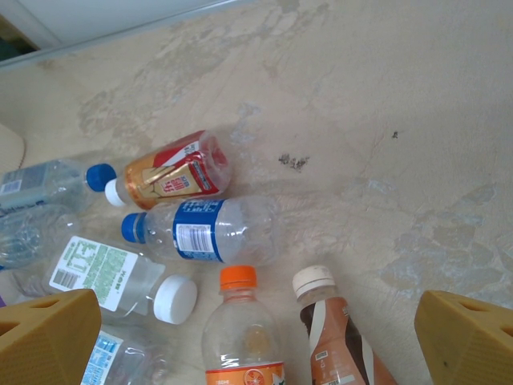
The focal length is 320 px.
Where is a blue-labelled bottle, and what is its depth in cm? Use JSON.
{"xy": [232, 232], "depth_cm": 25.2}
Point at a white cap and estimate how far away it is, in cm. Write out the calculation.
Location: (177, 294)
Endpoints: (167, 322), (183, 277)
Span in the image = sqrt((183 - 167)^2 + (322 - 277)^2) = 48 px
Real span: about 3.9 cm
Depth = focal length * real span / span in the image = 320 * 3.9 / 48 = 26.0 cm
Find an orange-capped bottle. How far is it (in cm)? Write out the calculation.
Location: (241, 344)
Endpoints: (203, 330), (275, 323)
Span in the image = sqrt((275 - 203)^2 + (330 - 323)^2) = 72 px
Real span: about 5.4 cm
Depth = focal length * real span / span in the image = 320 * 5.4 / 72 = 24.0 cm
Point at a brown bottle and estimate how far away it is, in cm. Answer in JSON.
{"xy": [342, 358], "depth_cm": 20.0}
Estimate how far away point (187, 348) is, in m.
0.281
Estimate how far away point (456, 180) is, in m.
0.264
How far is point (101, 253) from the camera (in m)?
0.307
